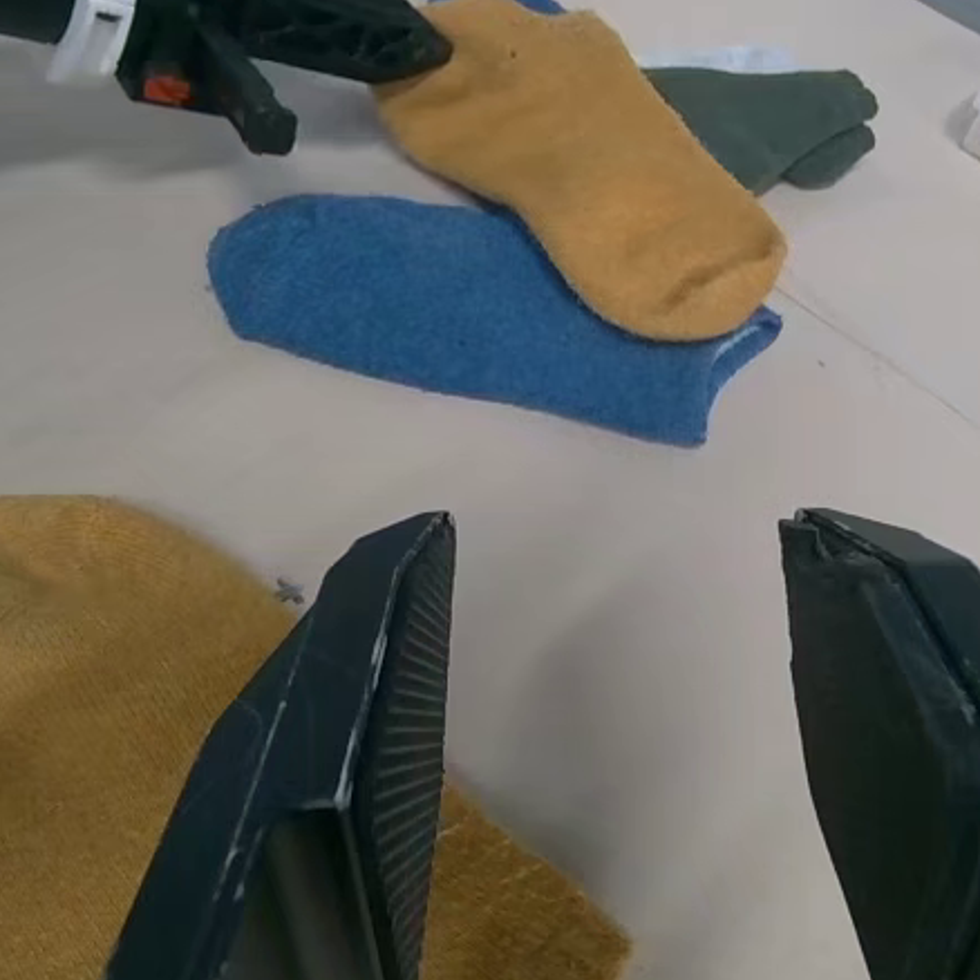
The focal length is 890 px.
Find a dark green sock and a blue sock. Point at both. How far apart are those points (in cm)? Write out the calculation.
Dark green sock: pixel (775, 128), depth ~ 35.0 cm
Blue sock: pixel (426, 296), depth ~ 25.2 cm
Difference in the image plane ~ 15.4 cm
Depth difference = 35.0 - 25.2 = 9.8 cm
Straight-line distance = sqrt(difference in the image plane**2 + depth difference**2) = sqrt(15.4**2 + 9.8**2) = 18.3 cm
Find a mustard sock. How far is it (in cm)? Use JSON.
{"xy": [540, 117], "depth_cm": 30.4}
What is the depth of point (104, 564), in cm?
17.7
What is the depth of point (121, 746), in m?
0.155
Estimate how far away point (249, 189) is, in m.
0.279
